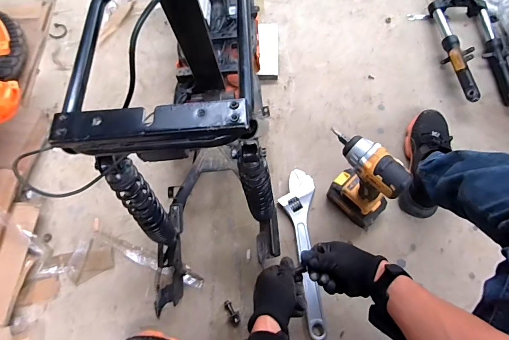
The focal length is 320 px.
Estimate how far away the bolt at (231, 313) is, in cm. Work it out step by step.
Edge pixels: (227, 299), (237, 326)
Real span ≈ 6.1 cm
Span in pixels = √((237 − 227)² + (326 − 299)²) = 29 px
Distance = focal length × real span / span in pixels = 320 × 6.1 / 29 = 67.3 cm
